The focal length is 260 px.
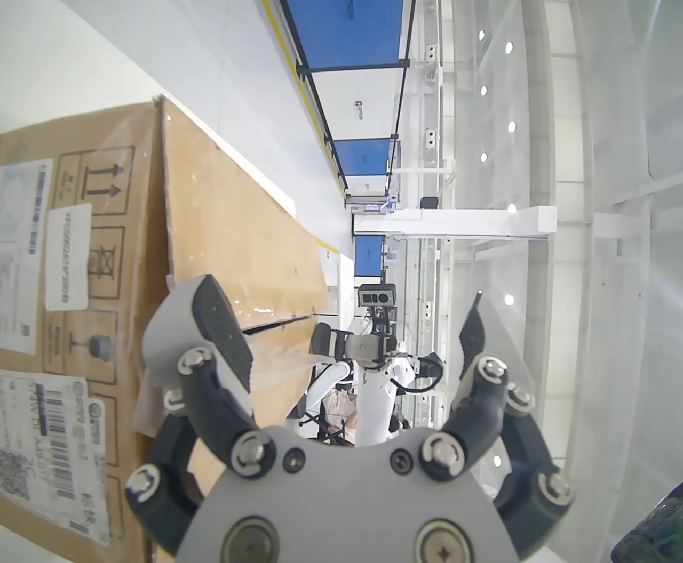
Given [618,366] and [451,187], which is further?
[451,187]

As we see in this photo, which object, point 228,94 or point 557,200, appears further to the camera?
point 557,200

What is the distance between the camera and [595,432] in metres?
4.097

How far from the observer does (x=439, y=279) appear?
693.1cm

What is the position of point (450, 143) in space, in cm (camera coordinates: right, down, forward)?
(251.2, -344.3, 625.6)

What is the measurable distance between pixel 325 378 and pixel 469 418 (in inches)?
85.44

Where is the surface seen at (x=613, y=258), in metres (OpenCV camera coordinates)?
(4.476, -0.373, 4.037)

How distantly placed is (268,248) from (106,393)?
145mm

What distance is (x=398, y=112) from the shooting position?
312.4 centimetres

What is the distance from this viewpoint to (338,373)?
6.758 ft

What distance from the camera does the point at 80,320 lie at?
108mm

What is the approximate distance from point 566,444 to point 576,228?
4176 mm

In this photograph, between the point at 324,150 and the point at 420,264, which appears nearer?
the point at 324,150

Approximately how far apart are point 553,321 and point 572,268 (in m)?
1.034

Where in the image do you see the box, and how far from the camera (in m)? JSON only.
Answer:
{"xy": [97, 212], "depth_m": 0.110}

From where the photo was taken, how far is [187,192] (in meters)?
0.127

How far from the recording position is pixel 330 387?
6.830 ft

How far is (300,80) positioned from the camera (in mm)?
2622
